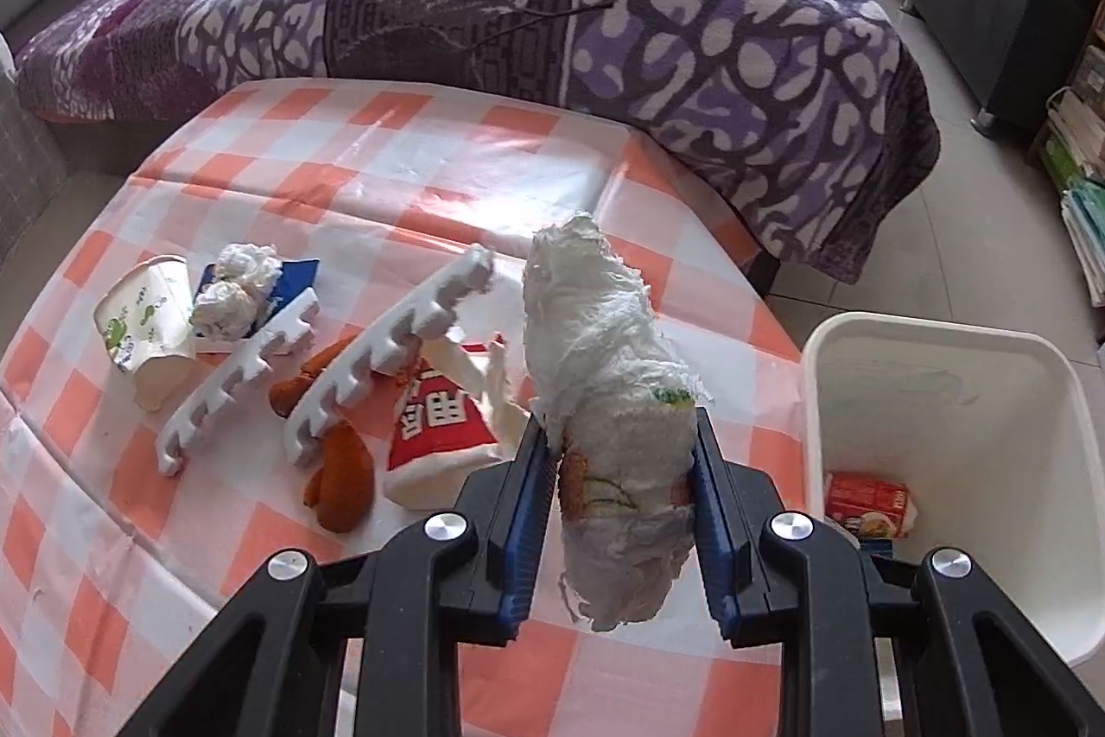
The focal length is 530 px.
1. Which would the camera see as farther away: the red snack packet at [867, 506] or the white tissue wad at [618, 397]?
The red snack packet
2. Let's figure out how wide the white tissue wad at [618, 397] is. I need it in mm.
29 mm
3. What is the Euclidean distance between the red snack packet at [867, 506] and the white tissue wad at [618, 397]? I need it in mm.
441 mm
